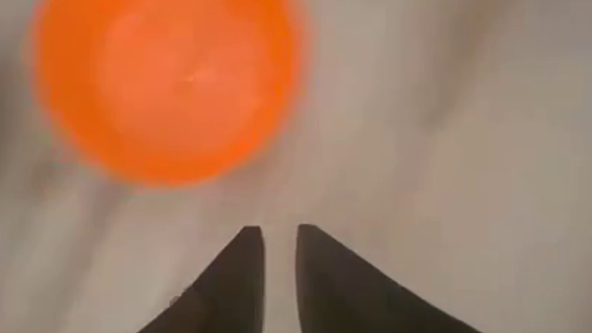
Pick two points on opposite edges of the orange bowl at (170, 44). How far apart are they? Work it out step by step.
True size ≈ 11.7 cm
Edge pixels: (36, 68), (298, 31)
Apparent size = √((298 - 36)² + (68 - 31)²) = 265 px
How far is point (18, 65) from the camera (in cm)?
25.0
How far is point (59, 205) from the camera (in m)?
0.247
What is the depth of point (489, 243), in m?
0.234
